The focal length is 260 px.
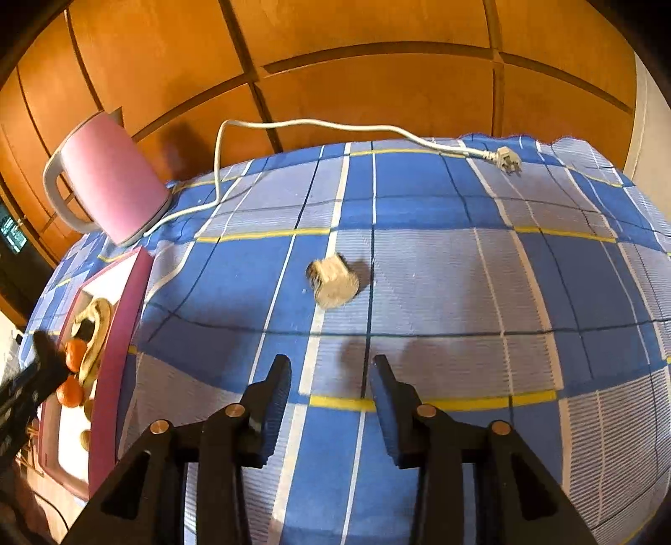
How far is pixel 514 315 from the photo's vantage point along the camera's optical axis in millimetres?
147

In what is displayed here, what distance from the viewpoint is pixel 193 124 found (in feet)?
1.17

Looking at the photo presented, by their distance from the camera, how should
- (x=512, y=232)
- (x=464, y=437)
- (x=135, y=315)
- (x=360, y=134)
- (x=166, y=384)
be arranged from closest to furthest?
(x=464, y=437), (x=166, y=384), (x=512, y=232), (x=135, y=315), (x=360, y=134)

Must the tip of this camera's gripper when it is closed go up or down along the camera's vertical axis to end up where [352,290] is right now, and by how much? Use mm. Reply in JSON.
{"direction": "up", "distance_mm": 38}

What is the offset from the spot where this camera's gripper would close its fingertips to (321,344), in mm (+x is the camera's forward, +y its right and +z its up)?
(41, -7, 2)

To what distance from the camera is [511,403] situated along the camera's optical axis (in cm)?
11.5

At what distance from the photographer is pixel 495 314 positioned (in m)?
0.15

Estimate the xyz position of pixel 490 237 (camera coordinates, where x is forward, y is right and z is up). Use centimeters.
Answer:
(19.1, 14.1, 4.8)

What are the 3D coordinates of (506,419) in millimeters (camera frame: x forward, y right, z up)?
(110, 102, -74)

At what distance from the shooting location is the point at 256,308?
0.20 meters

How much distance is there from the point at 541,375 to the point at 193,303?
0.28 m

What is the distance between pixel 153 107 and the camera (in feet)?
1.02

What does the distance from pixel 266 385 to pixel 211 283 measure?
0.17 metres

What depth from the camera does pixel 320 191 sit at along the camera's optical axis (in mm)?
282

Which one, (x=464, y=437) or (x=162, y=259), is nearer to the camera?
(x=464, y=437)

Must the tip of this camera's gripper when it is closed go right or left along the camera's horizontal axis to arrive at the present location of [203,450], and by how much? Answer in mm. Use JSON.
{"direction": "left", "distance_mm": 36}

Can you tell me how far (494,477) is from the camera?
0.149ft

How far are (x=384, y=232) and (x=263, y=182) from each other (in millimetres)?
203

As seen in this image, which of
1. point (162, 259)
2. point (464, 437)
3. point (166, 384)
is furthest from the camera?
point (162, 259)

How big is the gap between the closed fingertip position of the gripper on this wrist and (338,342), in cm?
4.0

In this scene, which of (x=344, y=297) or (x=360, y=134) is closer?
(x=344, y=297)

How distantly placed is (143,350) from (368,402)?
174mm

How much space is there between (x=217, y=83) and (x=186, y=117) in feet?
0.32

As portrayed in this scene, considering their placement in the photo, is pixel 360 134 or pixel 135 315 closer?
pixel 135 315

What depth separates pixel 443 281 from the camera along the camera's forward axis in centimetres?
17.9

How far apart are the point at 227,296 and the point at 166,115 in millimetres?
428

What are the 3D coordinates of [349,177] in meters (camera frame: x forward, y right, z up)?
(0.286, 0.023, 0.137)
